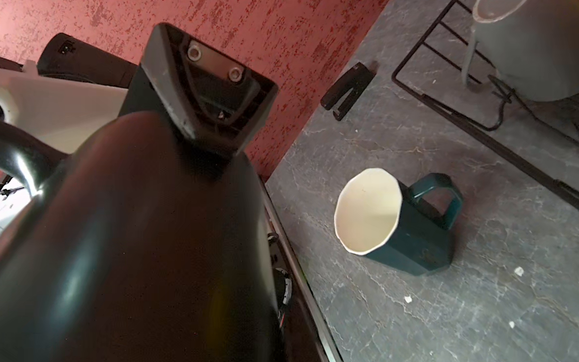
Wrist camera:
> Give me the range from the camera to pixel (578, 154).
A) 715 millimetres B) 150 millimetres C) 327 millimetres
C
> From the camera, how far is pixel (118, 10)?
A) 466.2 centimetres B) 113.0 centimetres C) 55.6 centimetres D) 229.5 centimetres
C
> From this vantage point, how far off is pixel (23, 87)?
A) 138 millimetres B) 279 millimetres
A
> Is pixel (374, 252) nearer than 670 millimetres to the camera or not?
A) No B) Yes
B
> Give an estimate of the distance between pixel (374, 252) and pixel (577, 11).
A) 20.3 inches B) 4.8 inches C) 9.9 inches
C
